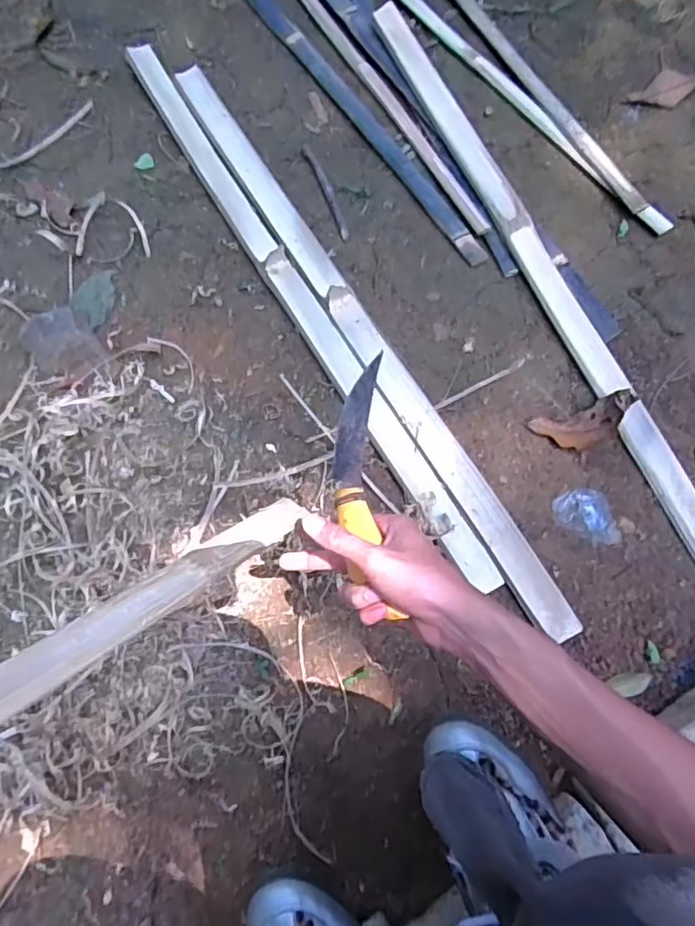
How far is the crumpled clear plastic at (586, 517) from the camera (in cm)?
70.3
